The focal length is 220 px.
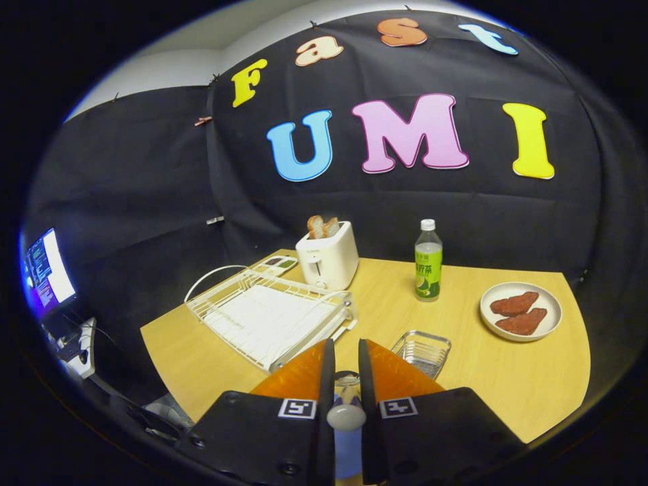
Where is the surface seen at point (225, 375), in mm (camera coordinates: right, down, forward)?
(-207, 296, 332)

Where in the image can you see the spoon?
(345,413)

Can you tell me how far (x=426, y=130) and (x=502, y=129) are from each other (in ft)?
0.81

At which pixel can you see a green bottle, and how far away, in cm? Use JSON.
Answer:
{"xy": [428, 261], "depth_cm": 41.2}

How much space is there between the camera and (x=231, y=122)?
0.90m

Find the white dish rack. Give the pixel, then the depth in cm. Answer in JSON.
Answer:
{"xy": [268, 314], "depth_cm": 52.6}

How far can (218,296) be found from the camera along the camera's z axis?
66.4cm

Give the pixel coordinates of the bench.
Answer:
[518,378]

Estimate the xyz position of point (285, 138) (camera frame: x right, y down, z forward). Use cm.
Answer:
(-16.5, -47.4, 78.2)

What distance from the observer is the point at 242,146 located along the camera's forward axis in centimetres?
91.4

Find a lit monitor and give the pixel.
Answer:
(48, 273)

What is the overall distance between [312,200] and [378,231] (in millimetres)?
287

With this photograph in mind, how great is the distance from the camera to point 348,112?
0.62m

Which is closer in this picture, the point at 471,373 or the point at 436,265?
the point at 471,373

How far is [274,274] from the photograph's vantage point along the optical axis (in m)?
0.73

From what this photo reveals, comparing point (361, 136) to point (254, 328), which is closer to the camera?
point (254, 328)

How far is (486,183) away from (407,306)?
474 millimetres

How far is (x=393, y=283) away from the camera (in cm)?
57.5

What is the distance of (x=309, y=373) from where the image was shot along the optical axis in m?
0.10

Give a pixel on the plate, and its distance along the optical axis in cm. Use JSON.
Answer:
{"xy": [521, 312], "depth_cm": 29.3}

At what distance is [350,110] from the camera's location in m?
0.61

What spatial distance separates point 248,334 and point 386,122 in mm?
776

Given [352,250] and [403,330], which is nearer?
[403,330]
